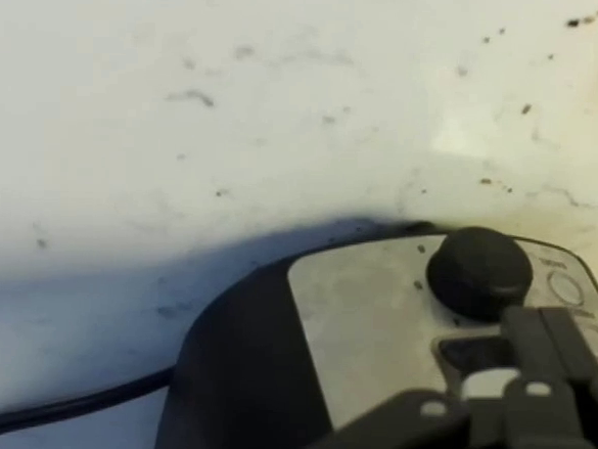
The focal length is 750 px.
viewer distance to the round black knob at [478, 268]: 8.2 inches
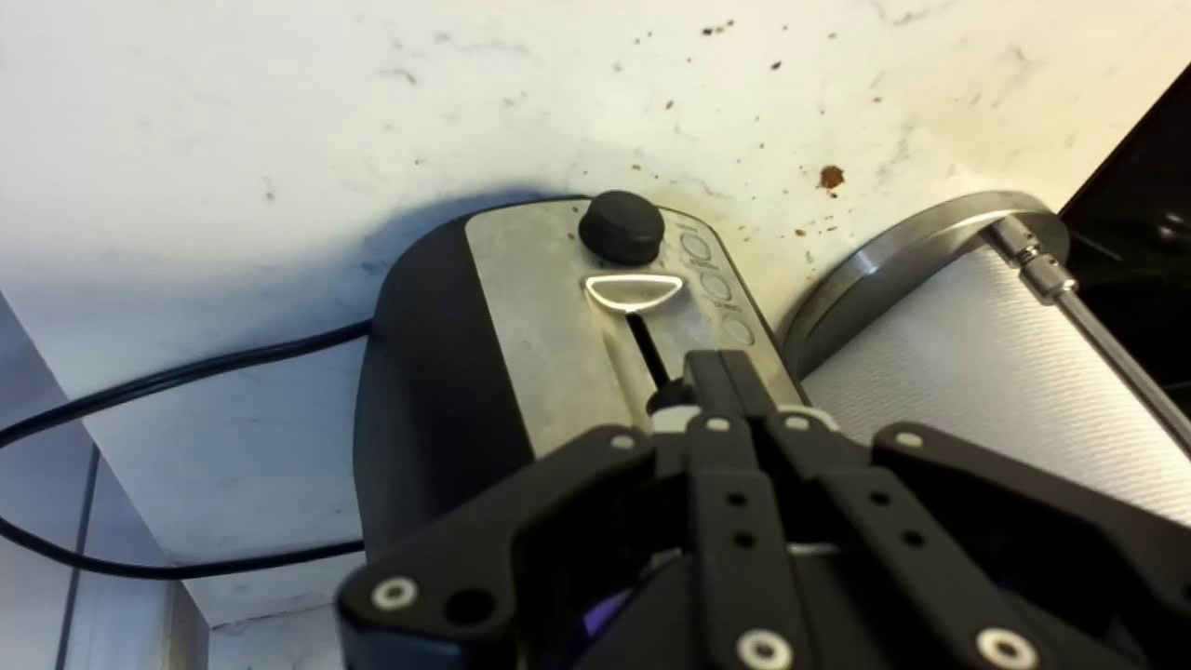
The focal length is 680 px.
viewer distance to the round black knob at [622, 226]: 8.7 inches
